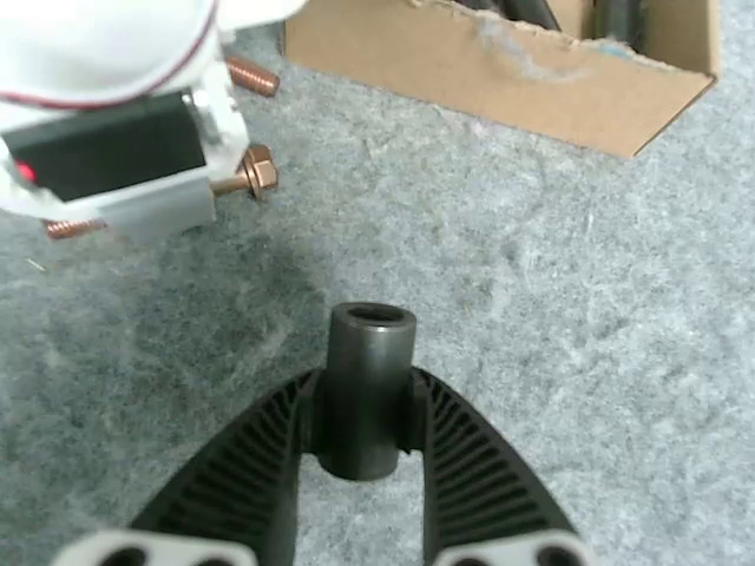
<question>What size is the black sleeve along its longest edge? I need it in cm. Roughly is fine. Leave out the unit.</question>
<answer>4</answer>
<question>Looking at this photo, what's the depth of the black sleeve? I need it in cm. Roughly is fine. Leave out the unit.</question>
<answer>11</answer>
<question>For the black sleeve, is its width over 5 cm?</question>
<answer>no</answer>
